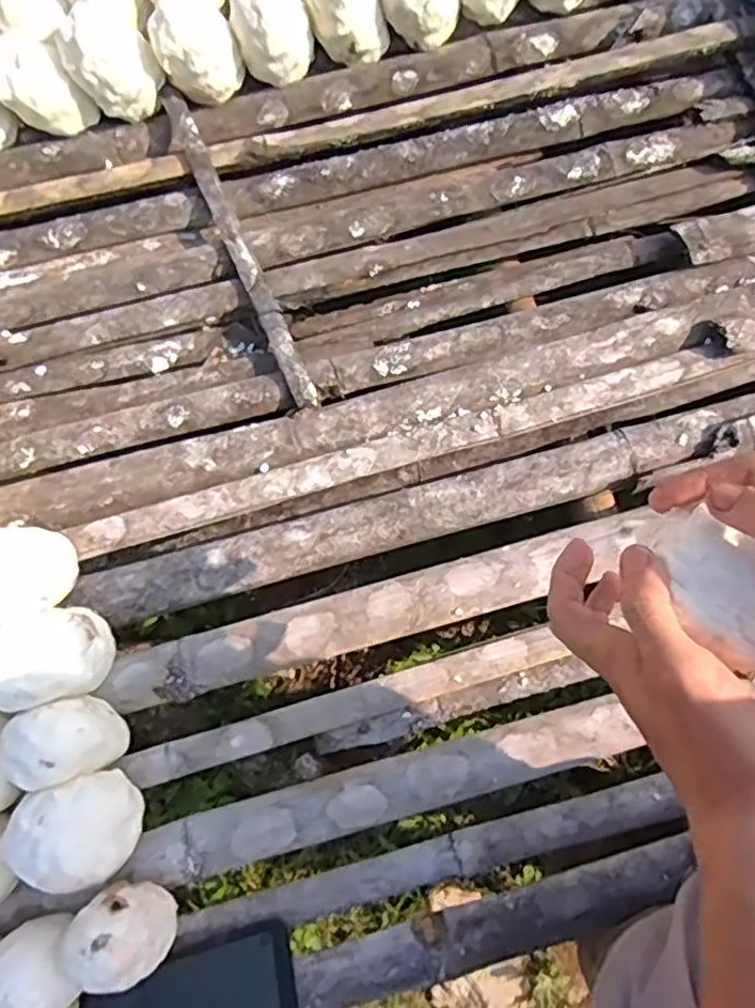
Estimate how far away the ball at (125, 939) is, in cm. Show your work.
Opposite edges: (61, 940), (175, 940)
Real span: about 8.7 cm
Apparent span = 175 - 61 = 114 px
Focal length: about 680 px
Distance = focal length * real span / apparent span = 680 * 8.7 / 114 = 51.9 cm
